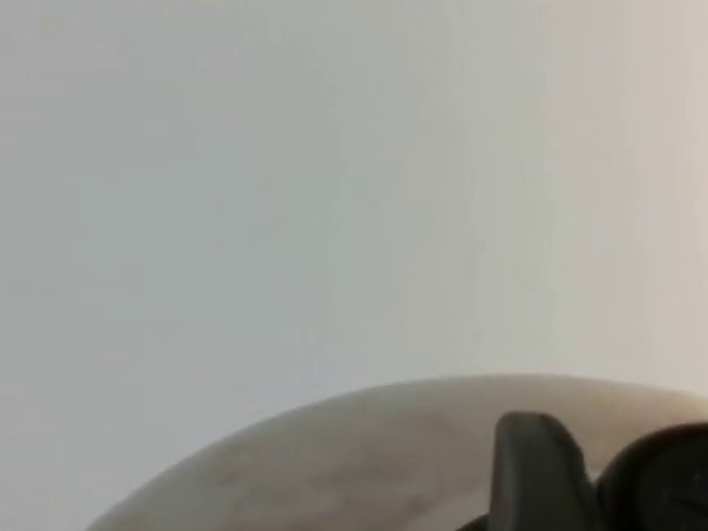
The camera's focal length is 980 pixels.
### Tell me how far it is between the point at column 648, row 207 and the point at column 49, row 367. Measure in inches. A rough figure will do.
Roughly 11 inches in a straight line.

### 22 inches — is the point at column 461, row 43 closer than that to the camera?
Yes

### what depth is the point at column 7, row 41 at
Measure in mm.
It's 365 millimetres away.

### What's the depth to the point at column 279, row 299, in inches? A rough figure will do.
Roughly 16 inches.

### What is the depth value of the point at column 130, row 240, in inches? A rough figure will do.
Roughly 15 inches from the viewpoint.

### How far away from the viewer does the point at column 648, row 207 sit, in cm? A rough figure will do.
About 47 centimetres from the camera.

